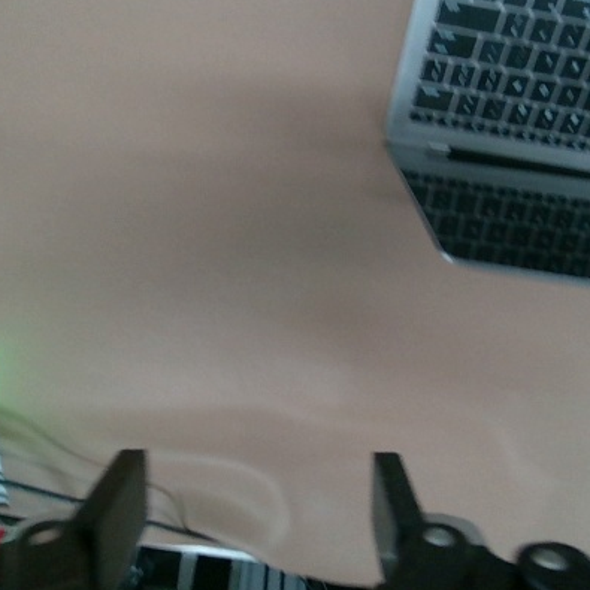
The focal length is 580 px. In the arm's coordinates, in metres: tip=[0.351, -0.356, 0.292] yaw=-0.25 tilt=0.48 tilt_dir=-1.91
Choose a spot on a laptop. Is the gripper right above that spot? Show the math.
Laptop: pixel (578, 118)
Spot straight below the gripper: (296, 123)
Offset right in the image: about 0.197 m
Offset up in the image: about 0.004 m
Image right, in the arm's axes = (cos(yaw), sin(yaw)) = (cos(-0.25), sin(-0.25)) = (0.969, -0.247)
Image up, in the arm's axes = (-sin(yaw), cos(yaw)) = (0.247, 0.969)
Move = offset right * image right + offset up * image up = 0.197 * (0.969, -0.247) + 0.004 * (0.247, 0.969) = (0.192, -0.045) m
Target = tip + move = (0.351, -0.356) + (0.192, -0.045) = (0.543, -0.401) m
Distance to move = sqrt(0.192^2 + (-0.045)^2) = 0.197 m
Lined up (within 0.02 m)? 0.197 >= 0.02, so no
